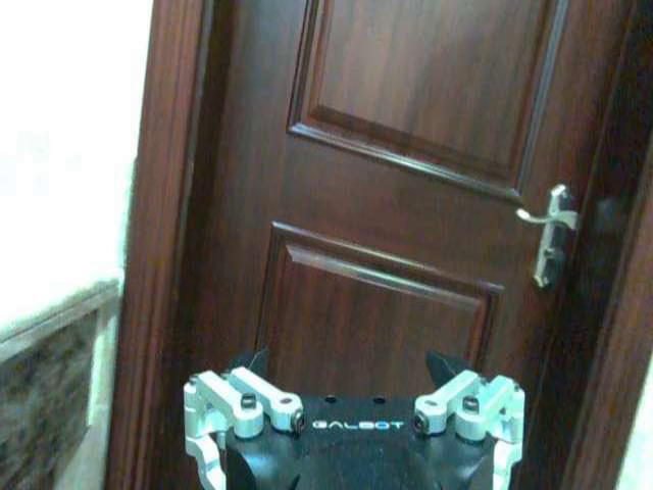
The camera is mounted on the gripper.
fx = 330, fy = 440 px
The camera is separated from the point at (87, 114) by 0.488 m.
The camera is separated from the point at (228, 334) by 0.615 m.
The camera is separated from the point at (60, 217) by 0.498 m.
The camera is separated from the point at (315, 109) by 0.573 m.
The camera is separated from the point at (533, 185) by 0.600 m.
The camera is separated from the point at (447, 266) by 0.611 m.
